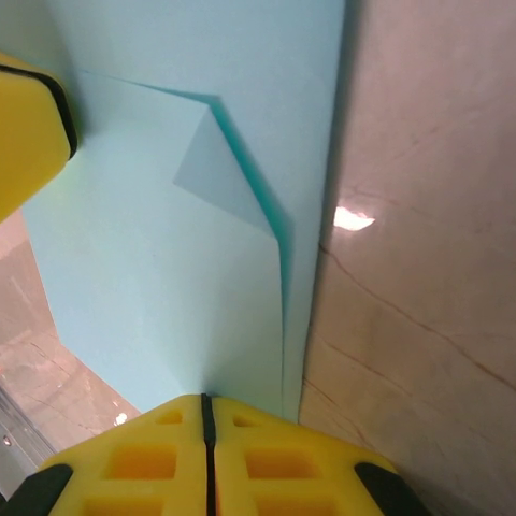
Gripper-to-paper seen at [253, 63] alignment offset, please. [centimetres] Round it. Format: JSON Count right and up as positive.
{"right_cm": 0, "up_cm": 7}
